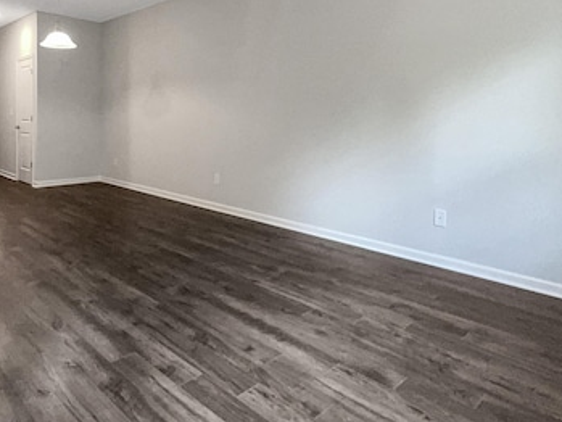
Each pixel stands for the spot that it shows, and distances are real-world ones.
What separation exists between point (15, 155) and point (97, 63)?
2136 millimetres

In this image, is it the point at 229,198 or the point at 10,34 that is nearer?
the point at 229,198

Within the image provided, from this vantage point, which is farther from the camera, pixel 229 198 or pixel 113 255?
pixel 229 198

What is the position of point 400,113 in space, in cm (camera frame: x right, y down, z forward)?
(93, -84, 347)

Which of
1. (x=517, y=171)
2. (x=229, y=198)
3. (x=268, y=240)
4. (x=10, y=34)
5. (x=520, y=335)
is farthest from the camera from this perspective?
(x=10, y=34)

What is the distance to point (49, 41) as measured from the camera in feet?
12.3

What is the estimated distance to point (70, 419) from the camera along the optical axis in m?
1.49

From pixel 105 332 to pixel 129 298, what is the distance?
404 millimetres

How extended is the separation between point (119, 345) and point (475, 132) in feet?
9.20

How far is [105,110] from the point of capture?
6.09 meters

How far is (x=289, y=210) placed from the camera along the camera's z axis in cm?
427

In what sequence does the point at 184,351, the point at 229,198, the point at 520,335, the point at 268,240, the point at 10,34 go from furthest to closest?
the point at 10,34 > the point at 229,198 > the point at 268,240 > the point at 520,335 > the point at 184,351

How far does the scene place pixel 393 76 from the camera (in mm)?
3451

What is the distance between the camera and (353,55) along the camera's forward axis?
3.61 m

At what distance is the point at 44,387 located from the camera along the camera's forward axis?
5.33 feet

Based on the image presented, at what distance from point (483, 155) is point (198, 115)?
309 centimetres

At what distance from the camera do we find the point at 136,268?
2.93 meters

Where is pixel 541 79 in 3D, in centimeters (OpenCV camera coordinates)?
(167, -91, 295)

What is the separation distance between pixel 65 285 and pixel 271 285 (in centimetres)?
140

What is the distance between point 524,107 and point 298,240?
2.00 m

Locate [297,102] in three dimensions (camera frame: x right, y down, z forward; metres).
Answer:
(0.12, -1.12, 4.00)

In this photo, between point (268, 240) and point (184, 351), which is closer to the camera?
point (184, 351)

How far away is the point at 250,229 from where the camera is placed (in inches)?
166
